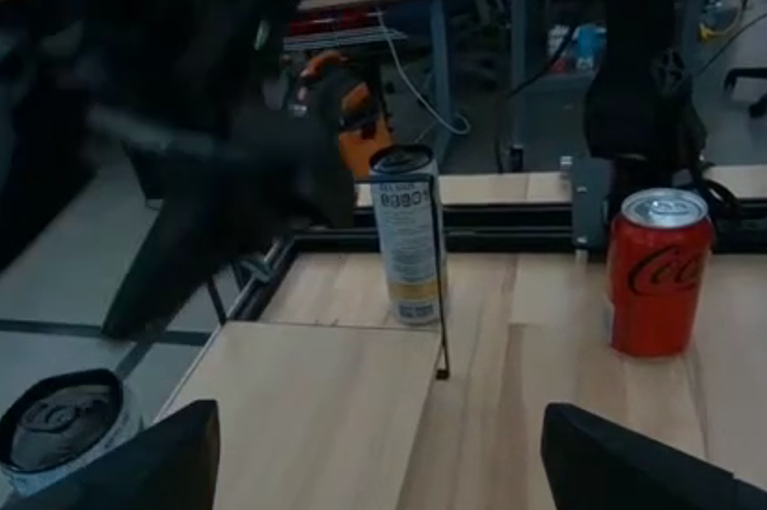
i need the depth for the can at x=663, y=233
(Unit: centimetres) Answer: 40.8 centimetres
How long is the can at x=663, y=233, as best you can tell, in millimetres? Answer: 128 millimetres
